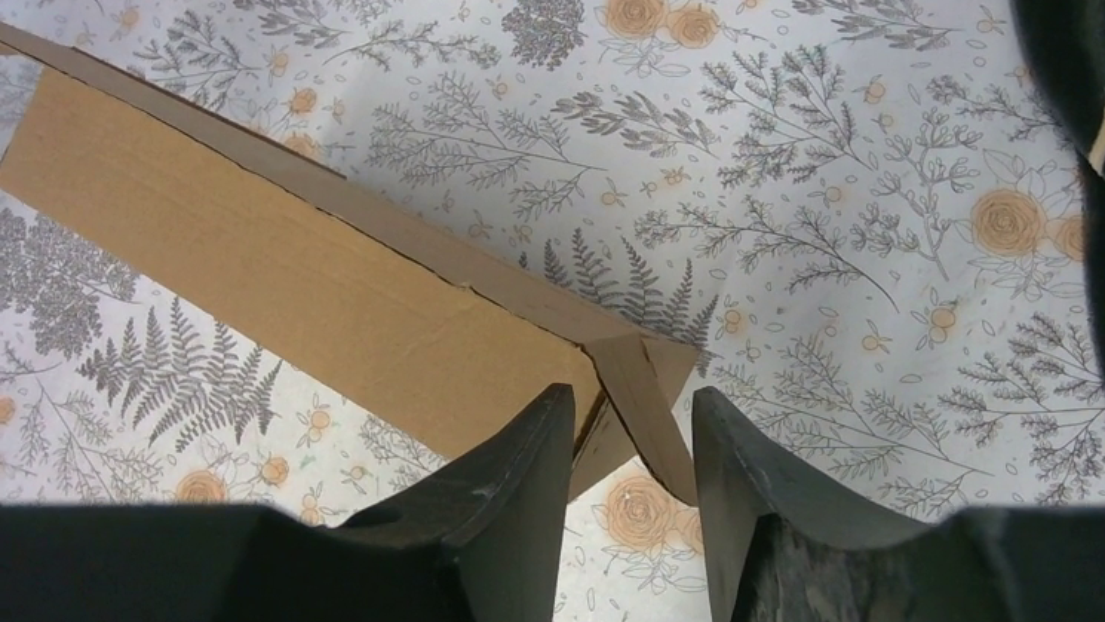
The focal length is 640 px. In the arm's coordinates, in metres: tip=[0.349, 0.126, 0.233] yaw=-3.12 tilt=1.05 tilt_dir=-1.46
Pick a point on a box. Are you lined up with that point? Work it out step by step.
Box: pixel (438, 334)
Where the gripper would land if lowered straight down: (699, 415)
Offset right in the image ≈ -0.071 m
Offset up in the image ≈ 0.023 m
Image right, in the arm's axes = (cos(yaw), sin(yaw)) = (cos(-3.12), sin(-3.12)) = (-1.000, -0.022)
Image up, in the arm's axes = (-sin(yaw), cos(yaw)) = (0.022, -1.000)
Move = offset right × image right + offset up × image up = -0.071 × (-1.000, -0.022) + 0.023 × (0.022, -1.000) = (0.072, -0.021) m
New position = tip + move = (0.349, 0.126) + (0.072, -0.021) = (0.421, 0.105) m
Length of the move = √(0.072² + (-0.021)²) = 0.075 m
Lined up (within 0.02 m)? 0.075 ≥ 0.02, so no
